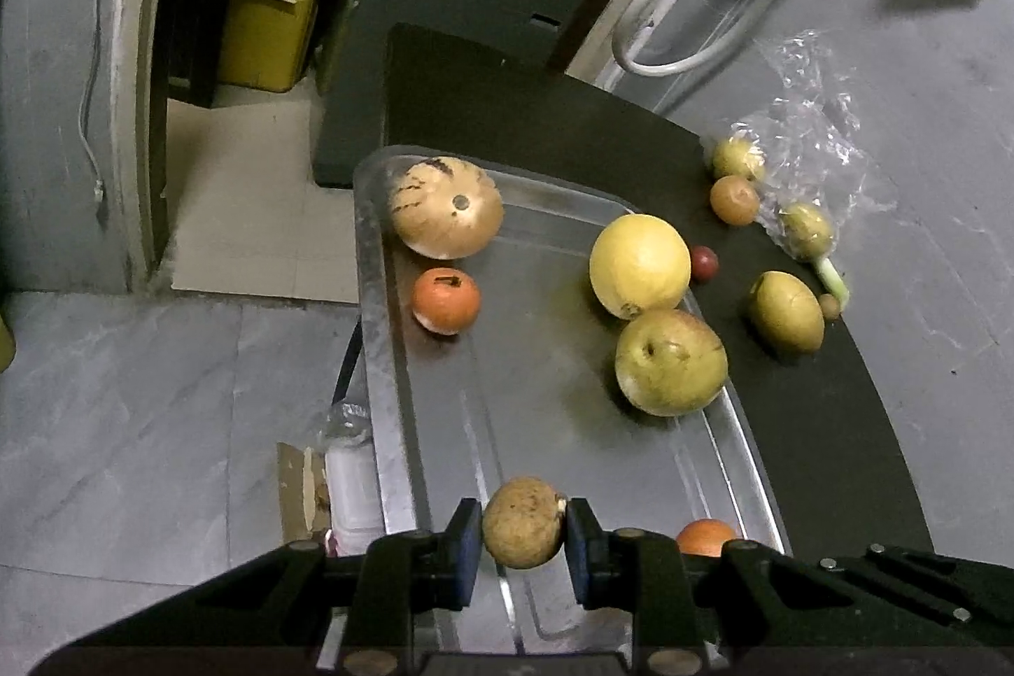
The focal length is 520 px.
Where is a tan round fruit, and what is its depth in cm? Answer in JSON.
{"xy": [524, 516], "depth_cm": 14.1}
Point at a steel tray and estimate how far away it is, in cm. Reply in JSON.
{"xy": [512, 396], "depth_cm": 23.1}
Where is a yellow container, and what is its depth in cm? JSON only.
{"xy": [267, 33], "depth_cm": 112.1}
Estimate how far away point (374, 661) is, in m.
0.059
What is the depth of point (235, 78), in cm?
123.3
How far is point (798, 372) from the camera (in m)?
0.371
